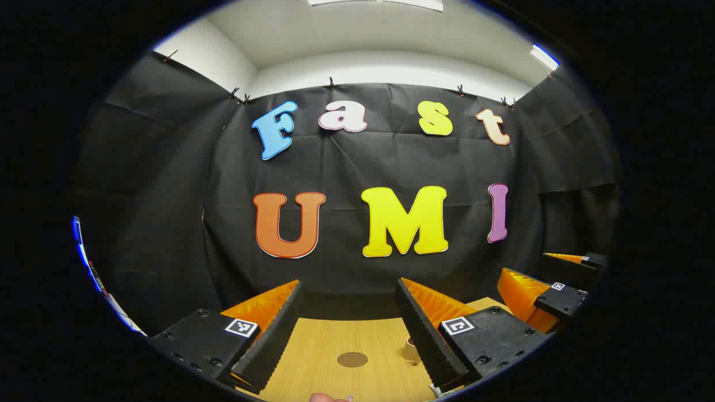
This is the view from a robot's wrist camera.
- proximity winner the point at (266, 327) vs the point at (263, 256): The point at (266, 327).
- the point at (319, 198) camera distance: 26 inches.
- Euclidean the point at (355, 317)–the point at (474, 92): 60 inches.
- the point at (474, 92) camera range: 31 inches.
- the point at (310, 119)-the point at (355, 317) closer to camera: The point at (355, 317).
